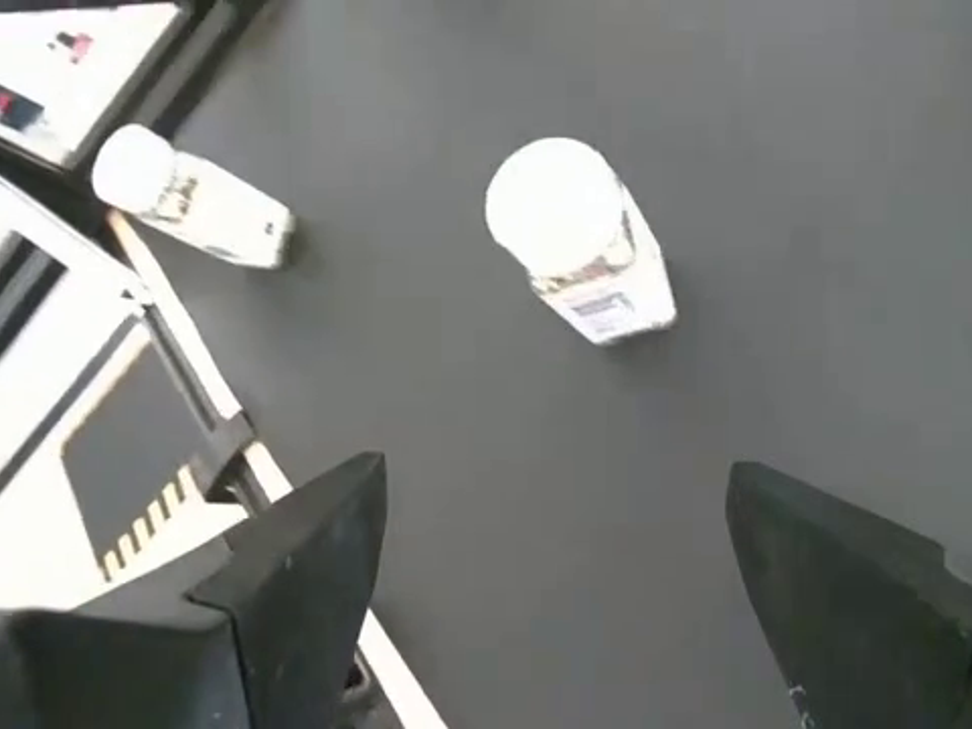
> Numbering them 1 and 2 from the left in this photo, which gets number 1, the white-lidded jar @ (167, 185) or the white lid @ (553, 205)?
the white-lidded jar
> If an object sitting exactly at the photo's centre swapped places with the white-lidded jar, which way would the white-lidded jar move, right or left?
right
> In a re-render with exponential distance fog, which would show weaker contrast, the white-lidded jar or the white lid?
the white-lidded jar
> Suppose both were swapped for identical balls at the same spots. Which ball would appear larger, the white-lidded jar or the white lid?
the white lid
